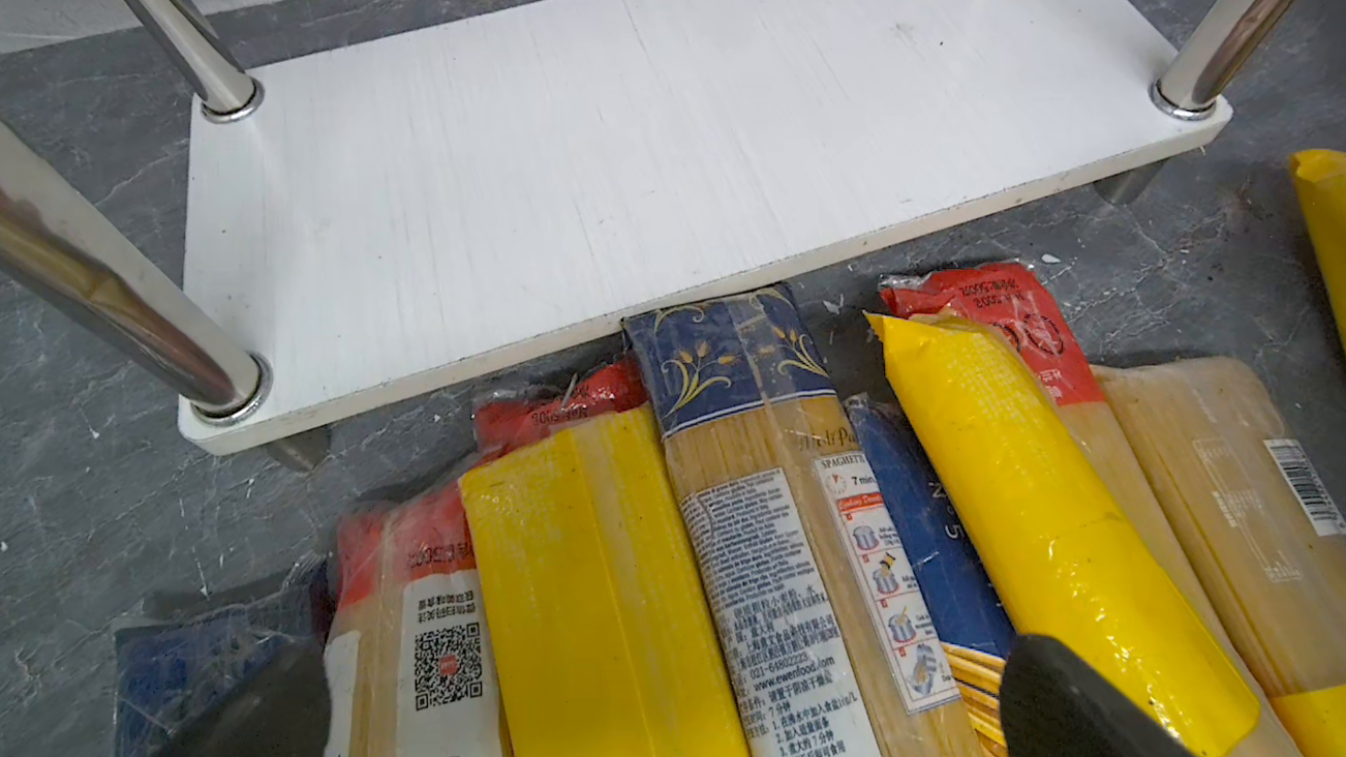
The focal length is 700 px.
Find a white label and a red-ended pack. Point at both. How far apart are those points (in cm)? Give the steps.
White label: at (802, 710), depth ~ 21.4 cm
Red-ended pack: at (995, 293), depth ~ 32.9 cm
Difference in the image plane ~ 16.5 cm
Depth difference = 32.9 - 21.4 = 11.5 cm
Distance = sqrt(difference in the image plane**2 + depth difference**2) = sqrt(16.5**2 + 11.5**2) = 20.1 cm
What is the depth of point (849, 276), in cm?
37.8
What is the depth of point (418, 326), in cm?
29.3
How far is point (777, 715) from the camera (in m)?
0.215
